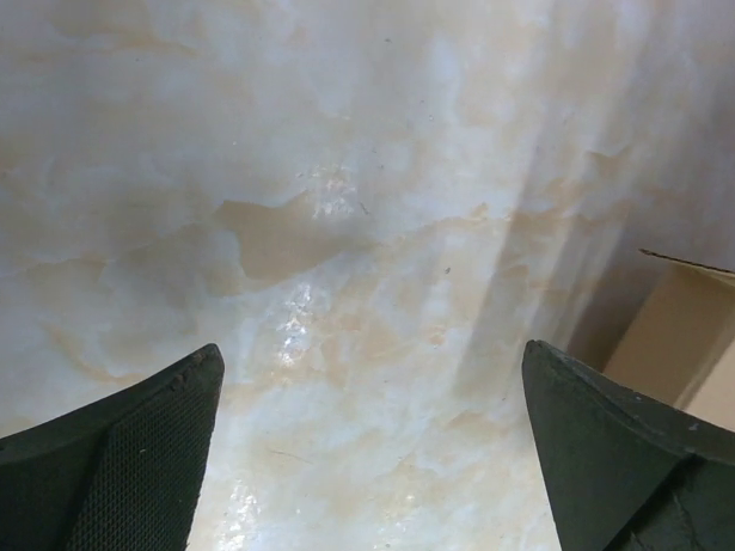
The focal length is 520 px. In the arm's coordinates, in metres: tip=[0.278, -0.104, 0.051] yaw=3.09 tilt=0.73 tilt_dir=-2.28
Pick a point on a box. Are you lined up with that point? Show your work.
Box: at (734, 340)
Going straight down, the gripper lands at: (324, 313)
Error right in the image ~ 0.121 m
Error up in the image ~ -0.007 m
Image right, in the arm's axes = (cos(yaw), sin(yaw)) = (cos(3.09), sin(3.09)) = (-0.999, 0.052)
Image up, in the arm's axes = (-sin(yaw), cos(yaw)) = (-0.052, -0.999)
Move = error right * image right + error up * image up = 0.121 * (-0.999, 0.052) + (-0.007) * (-0.052, -0.999) = (-0.121, 0.013) m
Target = tip + move = (0.278, -0.104) + (-0.121, 0.013) = (0.157, -0.091) m
Length of the move = sqrt((-0.121)**2 + 0.013**2) = 0.122 m
Lined up (within 0.02 m)? 0.122 >= 0.02, so no
